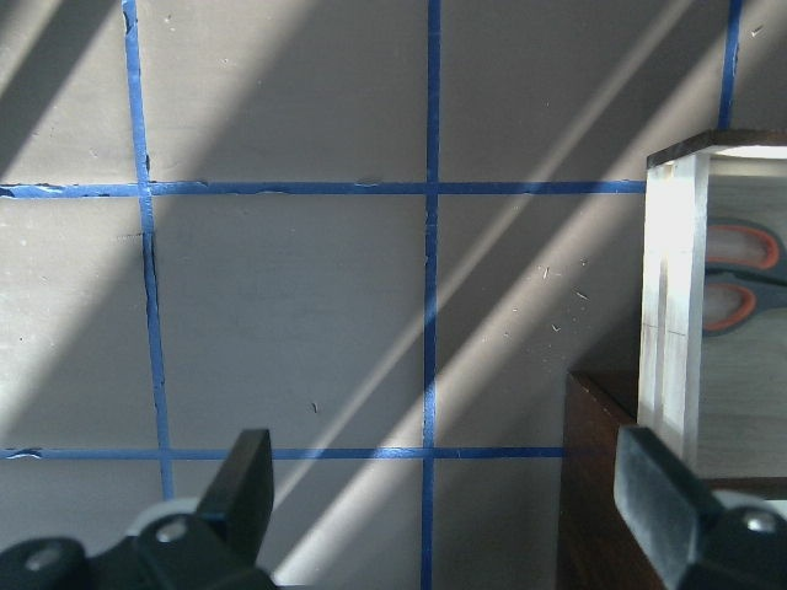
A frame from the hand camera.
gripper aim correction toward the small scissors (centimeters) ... 20.3 right; 2.1 up
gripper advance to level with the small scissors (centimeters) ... 22.3
